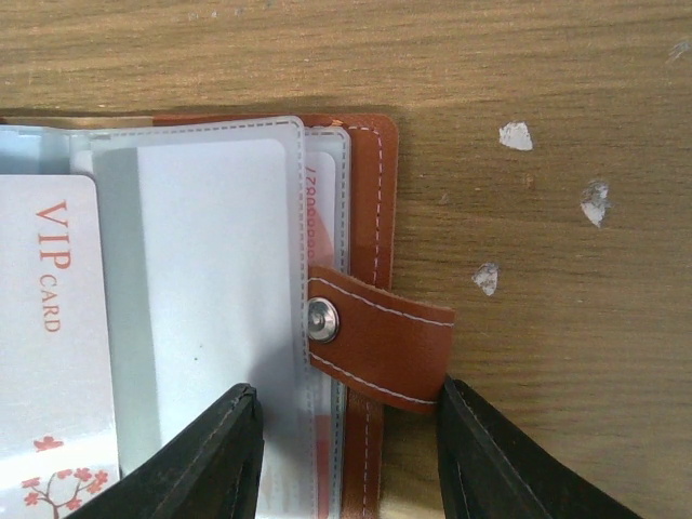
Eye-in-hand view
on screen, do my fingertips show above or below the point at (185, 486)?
above
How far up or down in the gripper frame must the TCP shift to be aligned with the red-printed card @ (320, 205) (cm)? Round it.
up by 4 cm
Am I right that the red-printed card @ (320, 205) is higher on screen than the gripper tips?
yes
